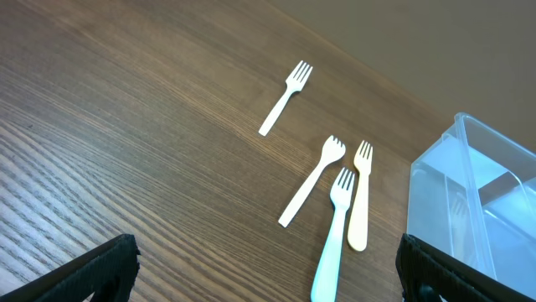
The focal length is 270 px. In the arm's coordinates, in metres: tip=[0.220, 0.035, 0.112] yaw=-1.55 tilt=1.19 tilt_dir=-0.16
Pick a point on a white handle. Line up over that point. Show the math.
White handle: pixel (358, 226)
Going straight down, the gripper lands: below the image
Gap right in the image ≈ 0.158 m
Gap up in the image ≈ 0.088 m
Image right, in the arm's axes = (cos(yaw), sin(yaw)) = (cos(-1.55), sin(-1.55)) = (0.021, -1.000)
Image up, in the arm's axes = (-sin(yaw), cos(yaw)) = (1.000, 0.021)
Move = gap right × image right + gap up × image up = 0.158 × (0.021, -1.000) + 0.088 × (1.000, 0.021) = (0.091, -0.156) m
New position = tip + move = (0.220, 0.035) + (0.091, -0.156) = (0.311, -0.121) m
Distance to move = √(0.091² + (-0.156)²) = 0.181 m
Already lined up (within 0.02 m)? 0.181 ≥ 0.02, so no
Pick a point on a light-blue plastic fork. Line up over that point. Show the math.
Light-blue plastic fork: pixel (327, 277)
Going straight down, the gripper lands: below the image
Gap right in the image ≈ 0.111 m
Gap up in the image ≈ 0.033 m
Image right, in the arm's axes = (cos(yaw), sin(yaw)) = (cos(-1.55), sin(-1.55)) = (0.021, -1.000)
Image up, in the arm's axes = (-sin(yaw), cos(yaw)) = (1.000, 0.021)
Move = gap right × image right + gap up × image up = 0.111 × (0.021, -1.000) + 0.033 × (1.000, 0.021) = (0.035, -0.110) m
New position = tip + move = (0.220, 0.035) + (0.035, -0.110) = (0.255, -0.075) m
Distance to move = √(0.035² + (-0.110)²) = 0.115 m
Already lined up (within 0.02 m)? 0.115 ≥ 0.02, so no
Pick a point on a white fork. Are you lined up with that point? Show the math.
White fork: pixel (296, 80)
Going straight down, the gripper lands: below the image
Gap right in the image ≈ 0.102 m
Gap up in the image ≈ 0.315 m
Image right, in the arm's axes = (cos(yaw), sin(yaw)) = (cos(-1.55), sin(-1.55)) = (0.021, -1.000)
Image up, in the arm's axes = (-sin(yaw), cos(yaw)) = (1.000, 0.021)
Move = gap right × image right + gap up × image up = 0.102 × (0.021, -1.000) + 0.315 × (1.000, 0.021) = (0.317, -0.095) m
New position = tip + move = (0.220, 0.035) + (0.317, -0.095) = (0.537, -0.060) m
Distance to move = √(0.317² + (-0.095)²) = 0.331 m
Lined up (within 0.02 m)? 0.331 ≥ 0.02, so no
